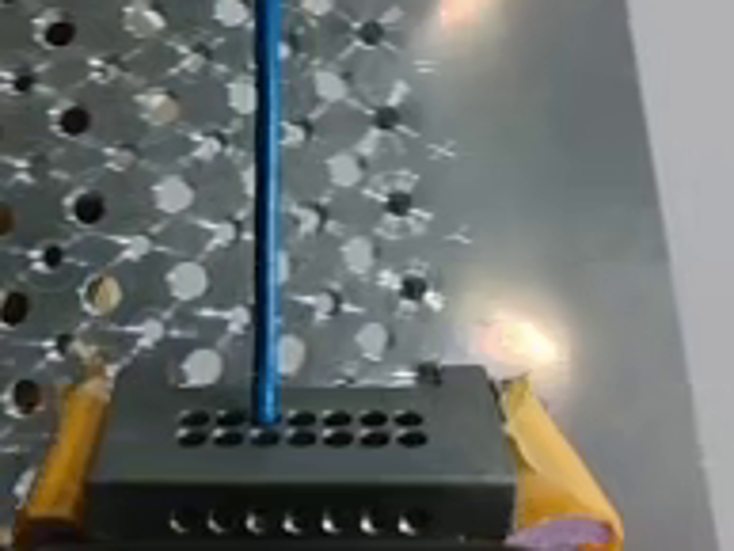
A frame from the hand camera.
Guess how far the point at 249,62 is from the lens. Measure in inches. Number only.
10
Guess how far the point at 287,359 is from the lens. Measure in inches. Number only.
10
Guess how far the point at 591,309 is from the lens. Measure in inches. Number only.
11
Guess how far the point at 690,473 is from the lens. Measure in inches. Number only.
11
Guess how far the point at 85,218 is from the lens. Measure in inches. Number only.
10
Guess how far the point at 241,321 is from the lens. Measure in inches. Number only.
10
